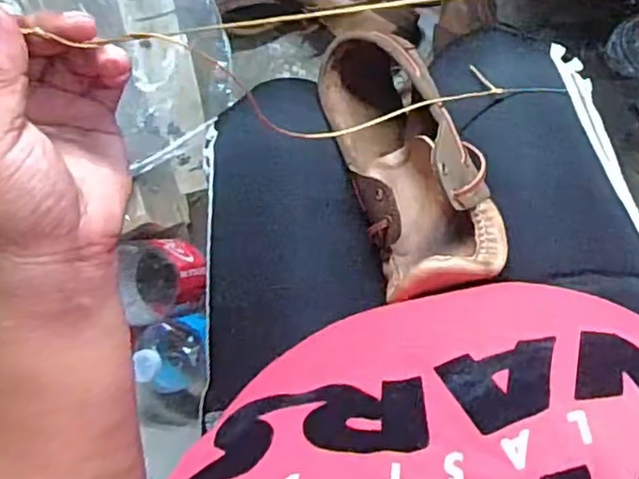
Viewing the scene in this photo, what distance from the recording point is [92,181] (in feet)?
1.059

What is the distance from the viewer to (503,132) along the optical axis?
44.0 centimetres

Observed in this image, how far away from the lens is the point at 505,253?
412 millimetres

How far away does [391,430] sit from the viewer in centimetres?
27.4

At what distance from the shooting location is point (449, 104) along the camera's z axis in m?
0.439

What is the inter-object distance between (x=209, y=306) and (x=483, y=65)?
0.279 meters

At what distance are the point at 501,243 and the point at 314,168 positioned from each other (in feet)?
0.543

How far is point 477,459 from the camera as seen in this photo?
25.0cm

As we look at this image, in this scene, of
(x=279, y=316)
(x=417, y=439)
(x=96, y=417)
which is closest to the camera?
(x=417, y=439)

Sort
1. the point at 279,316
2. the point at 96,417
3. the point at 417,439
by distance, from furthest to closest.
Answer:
the point at 279,316, the point at 96,417, the point at 417,439

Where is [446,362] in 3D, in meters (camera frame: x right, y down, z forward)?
(0.061, 0.056, 0.301)

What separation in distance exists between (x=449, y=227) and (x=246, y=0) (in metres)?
0.590

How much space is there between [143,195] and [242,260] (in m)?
0.271

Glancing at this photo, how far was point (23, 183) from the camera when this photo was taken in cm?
28.2

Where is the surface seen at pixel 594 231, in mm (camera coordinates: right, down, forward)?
(195, -6, 431)

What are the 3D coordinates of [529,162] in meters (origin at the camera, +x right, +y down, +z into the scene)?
(0.150, -0.056, 0.438)

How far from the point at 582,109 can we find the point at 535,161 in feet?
0.206

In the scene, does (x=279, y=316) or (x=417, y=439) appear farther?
(x=279, y=316)

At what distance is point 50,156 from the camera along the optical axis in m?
0.290

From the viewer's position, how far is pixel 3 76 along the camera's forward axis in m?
0.276

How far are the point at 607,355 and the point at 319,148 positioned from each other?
0.294 m

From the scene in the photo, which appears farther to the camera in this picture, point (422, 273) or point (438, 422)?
point (422, 273)
